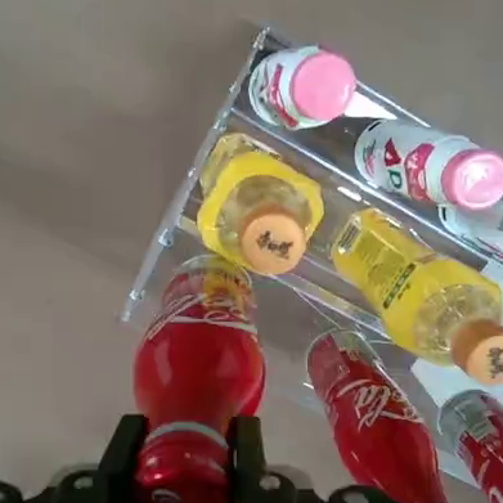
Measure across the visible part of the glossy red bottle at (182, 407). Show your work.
Actual size ≈ 3.9 cm
Edges: (138, 407), (257, 409)
Size in pixels = √((257 - 138)² + (409 - 407)²) = 119 px
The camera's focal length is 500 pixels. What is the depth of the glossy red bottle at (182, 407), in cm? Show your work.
Distance from the camera = focal length · actual size / size in pixels = 500 · 3.9 / 119 = 16.4 cm
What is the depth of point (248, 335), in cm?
18.6
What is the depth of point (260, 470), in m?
0.115
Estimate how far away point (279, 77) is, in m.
0.337
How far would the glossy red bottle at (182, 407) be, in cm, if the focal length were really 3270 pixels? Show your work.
Distance from the camera = focal length · actual size / size in pixels = 3270 · 3.9 / 119 = 107.2 cm
